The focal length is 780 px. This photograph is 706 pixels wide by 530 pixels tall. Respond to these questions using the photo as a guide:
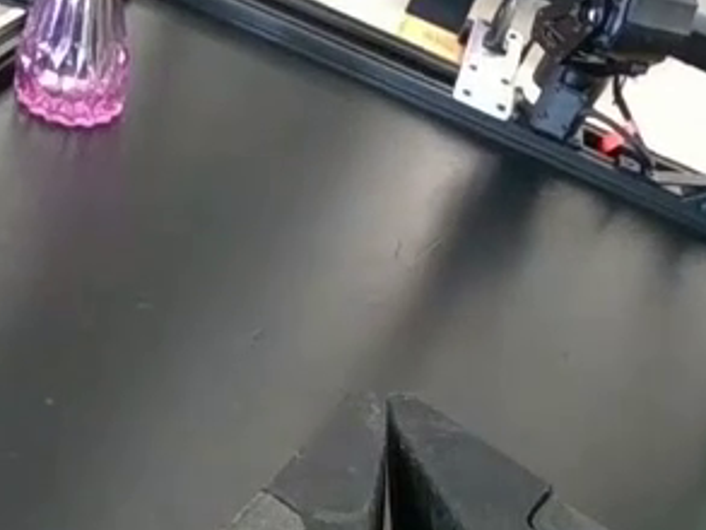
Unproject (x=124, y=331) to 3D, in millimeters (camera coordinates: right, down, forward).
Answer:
(-113, 33, 377)

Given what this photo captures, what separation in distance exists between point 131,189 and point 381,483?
40.6cm

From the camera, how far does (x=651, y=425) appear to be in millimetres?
464

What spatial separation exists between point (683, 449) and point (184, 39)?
45.2 centimetres

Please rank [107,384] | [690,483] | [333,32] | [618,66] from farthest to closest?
[333,32] → [618,66] → [690,483] → [107,384]

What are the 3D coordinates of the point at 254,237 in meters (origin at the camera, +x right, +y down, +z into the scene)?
(-0.059, -0.016, 0.462)

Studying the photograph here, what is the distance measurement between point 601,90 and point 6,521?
1.753 feet

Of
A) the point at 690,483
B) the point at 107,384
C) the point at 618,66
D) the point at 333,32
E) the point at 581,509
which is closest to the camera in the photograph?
the point at 107,384

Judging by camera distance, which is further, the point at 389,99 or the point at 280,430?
the point at 389,99

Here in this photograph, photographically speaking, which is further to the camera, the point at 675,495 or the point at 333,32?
the point at 333,32

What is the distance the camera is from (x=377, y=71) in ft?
2.131

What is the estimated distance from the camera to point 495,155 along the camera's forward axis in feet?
2.085

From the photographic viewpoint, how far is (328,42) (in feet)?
2.134

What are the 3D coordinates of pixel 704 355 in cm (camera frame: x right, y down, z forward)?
(23.7, 6.1, 53.6)

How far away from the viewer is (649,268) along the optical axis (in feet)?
1.944

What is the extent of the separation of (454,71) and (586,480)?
39.8 centimetres

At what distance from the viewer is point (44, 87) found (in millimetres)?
462

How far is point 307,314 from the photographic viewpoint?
0.431 metres

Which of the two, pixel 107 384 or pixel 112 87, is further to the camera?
pixel 112 87

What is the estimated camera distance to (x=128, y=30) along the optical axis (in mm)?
584

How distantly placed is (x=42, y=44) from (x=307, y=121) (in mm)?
194

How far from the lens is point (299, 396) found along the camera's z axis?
0.387 m

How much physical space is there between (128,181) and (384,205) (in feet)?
0.559
